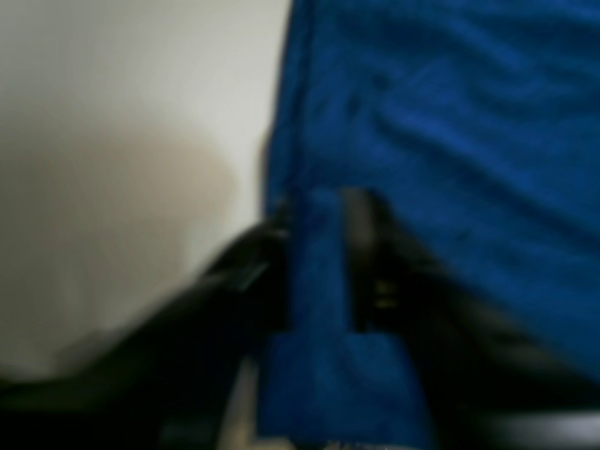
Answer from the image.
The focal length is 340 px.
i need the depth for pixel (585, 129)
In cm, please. 17.3 centimetres
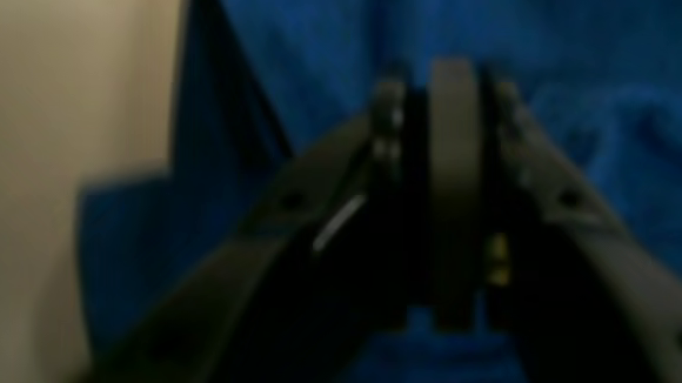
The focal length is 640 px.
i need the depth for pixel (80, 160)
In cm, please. 19.2 centimetres
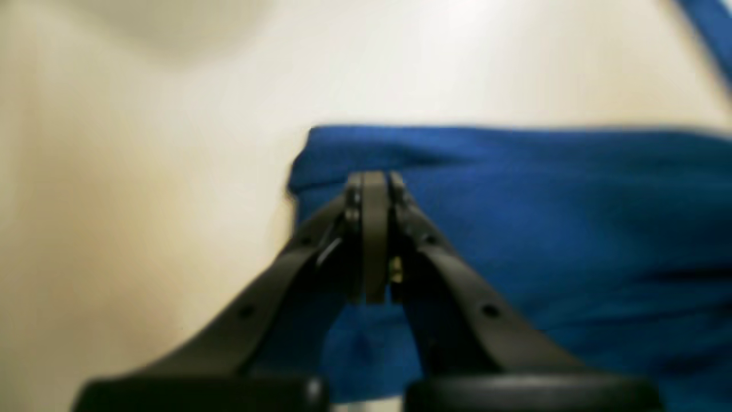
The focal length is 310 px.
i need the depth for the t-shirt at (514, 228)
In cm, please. 15.3 centimetres
